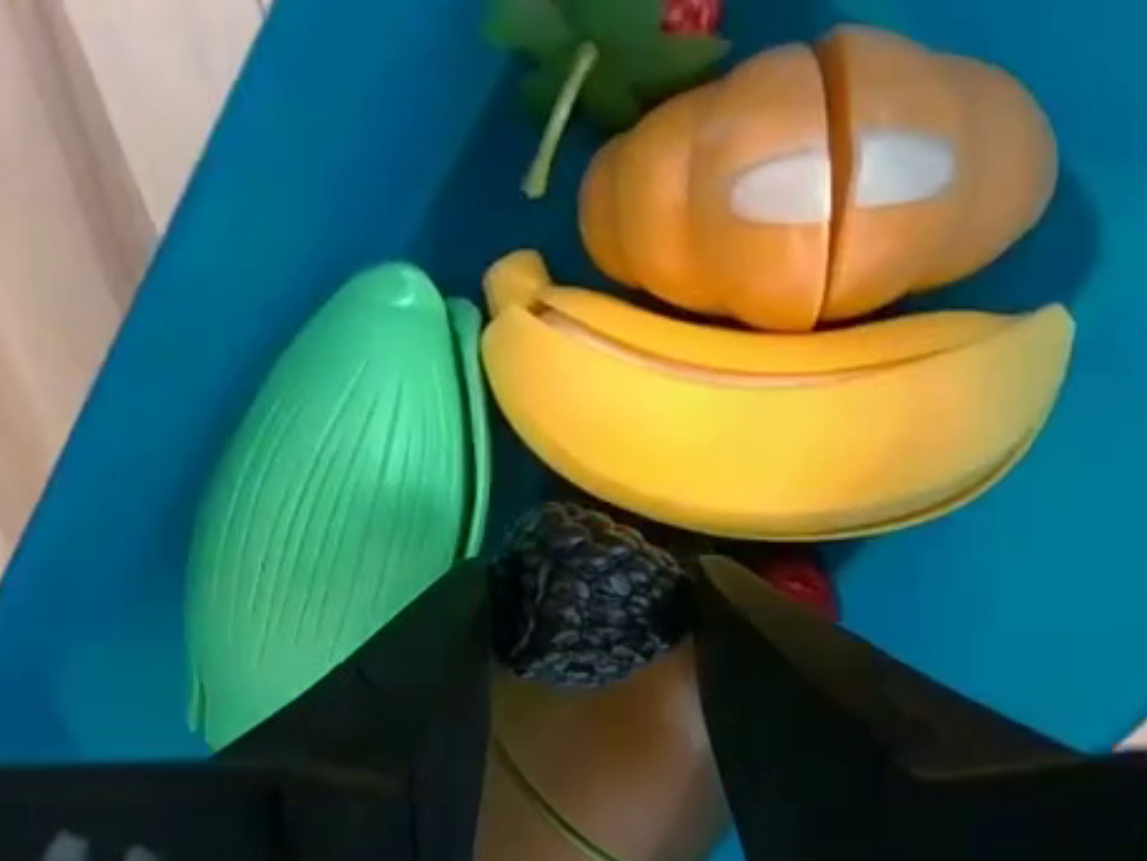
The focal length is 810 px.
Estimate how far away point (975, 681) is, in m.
0.163
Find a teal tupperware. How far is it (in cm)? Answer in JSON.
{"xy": [1070, 593], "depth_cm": 15.5}
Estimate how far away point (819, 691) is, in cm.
6.7
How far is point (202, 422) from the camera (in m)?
0.129
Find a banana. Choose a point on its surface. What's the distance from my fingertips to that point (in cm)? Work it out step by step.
Where the fingertips would meet: pixel (604, 592), depth ≈ 10.9 cm
Banana: pixel (751, 435), depth ≈ 12.1 cm
Forward = object depth - fingertip depth = 12.1 - 10.9 = 1.2 cm
Right of the fingertips ≈ 2.3 cm
Down from the fingertips ≈ -2.1 cm
Straight-line distance = sqrt(forward^2 + right^2 + down^2) = sqrt(1.2^2 + 2.3^2 + (-2.1)^2) = 3.3 cm
